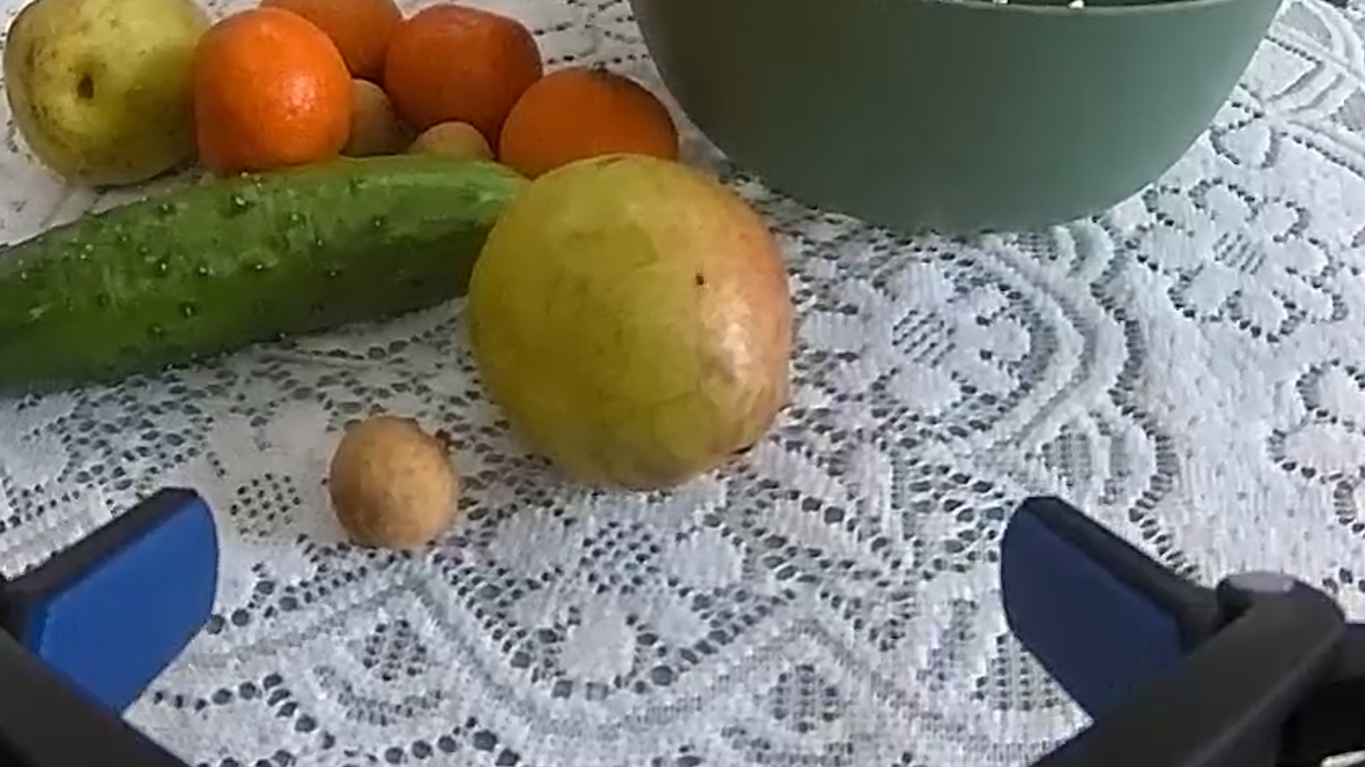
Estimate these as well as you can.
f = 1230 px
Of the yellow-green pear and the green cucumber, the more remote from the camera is the yellow-green pear.
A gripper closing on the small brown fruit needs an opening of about 2.6 cm.
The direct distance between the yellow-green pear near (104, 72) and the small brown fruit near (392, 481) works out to 14.8 cm.
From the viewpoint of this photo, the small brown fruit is 22.6 cm away.
